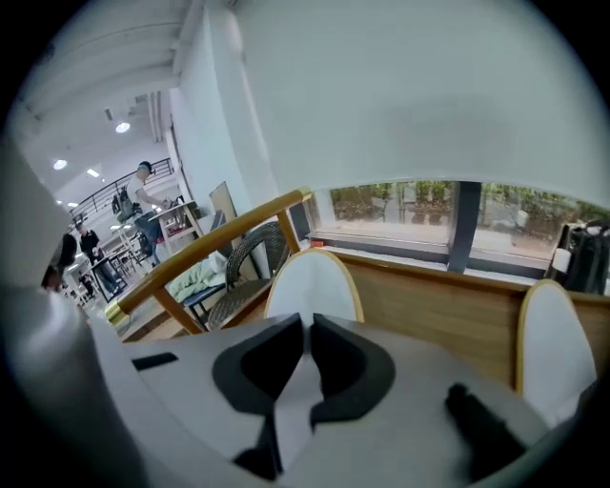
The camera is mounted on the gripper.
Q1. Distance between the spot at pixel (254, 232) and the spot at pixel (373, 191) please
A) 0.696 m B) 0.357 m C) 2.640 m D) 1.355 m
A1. A) 0.696 m

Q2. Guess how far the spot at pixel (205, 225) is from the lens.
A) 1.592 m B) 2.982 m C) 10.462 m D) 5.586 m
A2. A) 1.592 m

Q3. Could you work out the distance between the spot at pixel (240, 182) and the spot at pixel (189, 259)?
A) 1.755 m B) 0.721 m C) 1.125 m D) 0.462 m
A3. B) 0.721 m

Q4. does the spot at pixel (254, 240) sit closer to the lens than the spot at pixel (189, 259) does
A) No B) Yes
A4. A) No

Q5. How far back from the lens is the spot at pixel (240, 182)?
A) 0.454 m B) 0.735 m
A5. B) 0.735 m

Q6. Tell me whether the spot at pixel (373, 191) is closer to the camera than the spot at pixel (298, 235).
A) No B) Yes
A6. B) Yes

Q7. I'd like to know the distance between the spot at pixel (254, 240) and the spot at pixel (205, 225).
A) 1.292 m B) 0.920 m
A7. A) 1.292 m

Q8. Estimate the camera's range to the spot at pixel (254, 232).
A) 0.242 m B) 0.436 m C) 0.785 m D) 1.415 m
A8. C) 0.785 m

